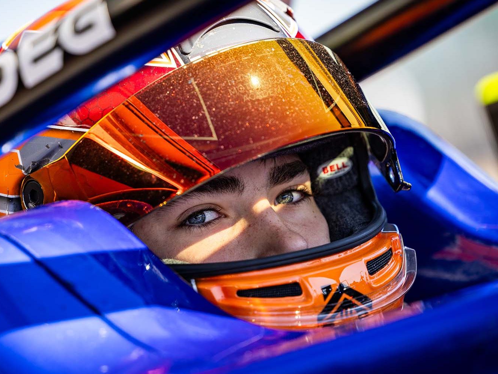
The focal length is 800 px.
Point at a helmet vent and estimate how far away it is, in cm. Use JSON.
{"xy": [272, 291], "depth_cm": 49.4}
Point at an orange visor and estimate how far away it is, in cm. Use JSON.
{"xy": [216, 125], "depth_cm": 49.7}
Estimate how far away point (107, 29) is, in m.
0.370
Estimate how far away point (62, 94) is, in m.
0.377
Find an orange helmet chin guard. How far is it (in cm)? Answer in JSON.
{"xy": [320, 285], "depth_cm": 49.5}
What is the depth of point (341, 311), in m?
0.500
